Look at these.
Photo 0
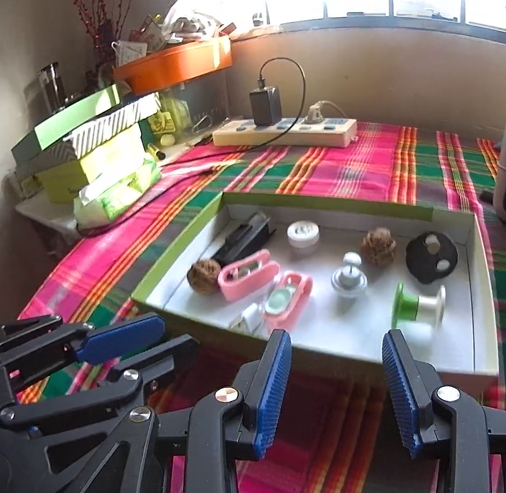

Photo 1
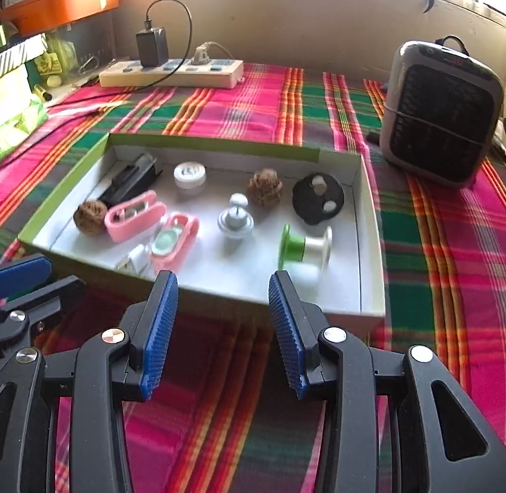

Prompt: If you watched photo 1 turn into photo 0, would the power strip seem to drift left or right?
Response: Right

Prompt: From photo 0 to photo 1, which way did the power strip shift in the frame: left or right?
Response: Left

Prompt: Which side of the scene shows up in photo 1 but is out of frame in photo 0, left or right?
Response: Right

